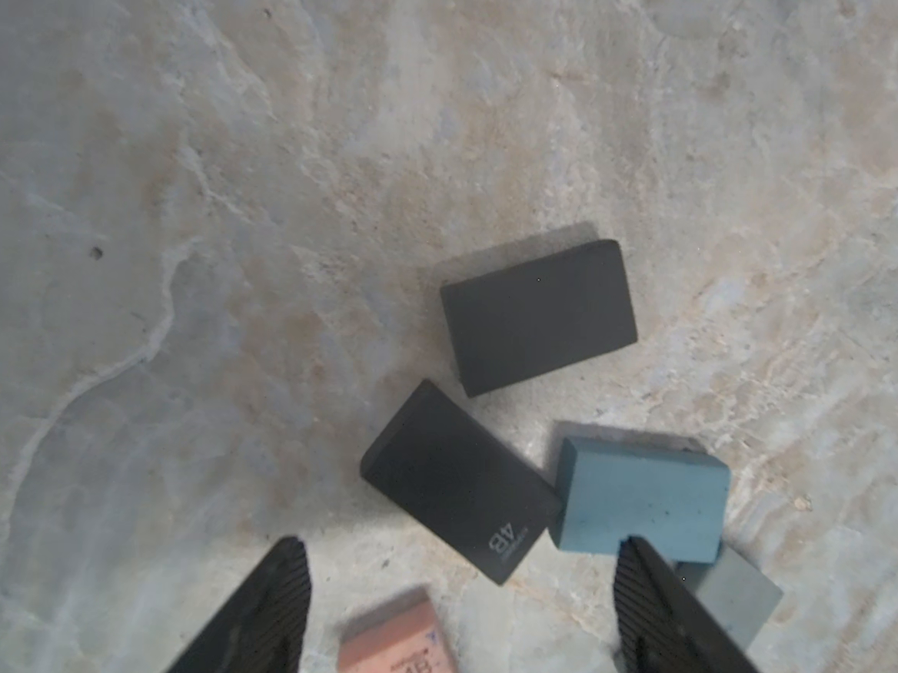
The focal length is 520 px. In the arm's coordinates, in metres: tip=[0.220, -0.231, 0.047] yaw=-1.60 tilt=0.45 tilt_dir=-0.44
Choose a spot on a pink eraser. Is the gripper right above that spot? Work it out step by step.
Pink eraser: pixel (404, 666)
Going straight down, the gripper lands at: (445, 489)
Error right in the picture ≈ -0.010 m
Error up in the picture ≈ -0.040 m
Picture right, in the arm's axes = (cos(yaw), sin(yaw)) = (cos(-1.60), sin(-1.60)) = (-0.029, -1.000)
Picture up, in the arm's axes = (-sin(yaw), cos(yaw)) = (1.000, -0.029)
Move = error right · picture right + error up · picture up = -0.010 · (-0.029, -1.000) + (-0.040) · (1.000, -0.029) = (-0.040, 0.011) m
Goal = tip + move = (0.220, -0.231) + (-0.040, 0.011) = (0.180, -0.220) m
Length of the move = √((-0.040)² + 0.011²) = 0.041 m
Lined up (within 0.02 m)? 0.041 ≥ 0.02, so no
